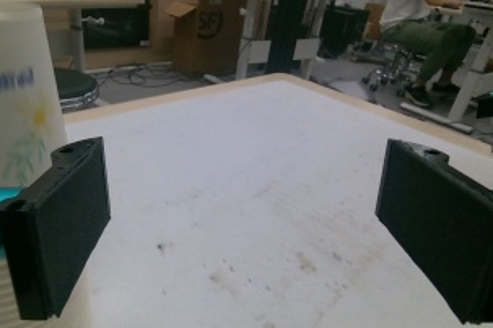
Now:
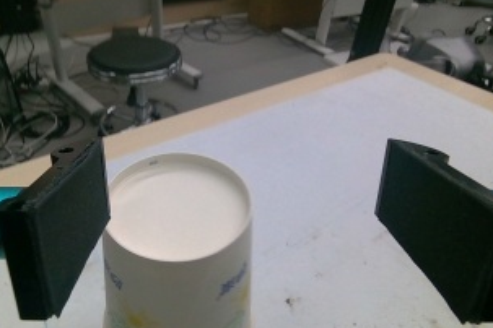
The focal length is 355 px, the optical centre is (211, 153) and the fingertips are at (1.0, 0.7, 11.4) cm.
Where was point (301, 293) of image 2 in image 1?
[174, 239]
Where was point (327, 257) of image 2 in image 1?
[205, 211]
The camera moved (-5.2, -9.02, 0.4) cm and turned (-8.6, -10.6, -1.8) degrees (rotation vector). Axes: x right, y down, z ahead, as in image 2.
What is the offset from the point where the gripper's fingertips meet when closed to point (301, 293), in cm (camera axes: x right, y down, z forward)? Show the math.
Same point in image 1: (174, 239)
Lens distortion: small
With the camera's turn undone = (174, 239) rotated by (8.6, 10.6, 1.8) degrees = (238, 184)
Parallax in y = 184 - 293 = -109 px
Pixels from centre = 184 - 153 = 31 px
Depth = (focal length × move down - pixels from centre × move ahead) / parallax = (355 × (-9.02) - 31 × 0.4) / (-109) = (-3202.1 - 12.4) / (-109) = -3214.5 / (-109) = 29.5 cm
Right of the camera = (x - centre x) × depth / focal length = (301 - 211) × 29.5 / 355 = 7.5 cm
Down from the camera = (y - centre y) × depth / focal length = (293 - 153) × 29.5 / 355 = 11.6 cm
From the fingertips = (right, down, depth) - fingertips = (7.5, 11.6, 29.5) - (1.0, 0.7, 11.4) = (6.5, 10.9, 18.1) cm
If I closed now, would that point be between the fingertips? no
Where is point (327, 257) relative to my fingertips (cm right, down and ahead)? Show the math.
Same point in image 1: (205, 211)
Lens distortion: small
With the camera's turn undone = (205, 211) rotated by (8.6, 10.6, 1.8) degrees = (270, 158)
Parallax in y = 158 - 257 = -99 px
Pixels from centre = 158 - 153 = 5 px
Depth = (focal length × move down - pixels from centre × move ahead) / parallax = (355 × (-9.02) - 5 × 0.4) / (-99) = (-3202.1 - 2) / (-99) = -3204.1 / (-99) = 32.4 cm
Right of the camera = (x - centre x) × depth / focal length = (327 - 211) × 32.4 / 355 = 10.6 cm
Down from the camera = (y - centre y) × depth / focal length = (257 - 153) × 32.4 / 355 = 9.5 cm
From the fingertips = (right, down, depth) - fingertips = (10.6, 9.5, 32.4) - (1.0, 0.7, 11.4) = (9.6, 8.8, 21.0) cm
If I closed now, would that point be between the fingertips? no
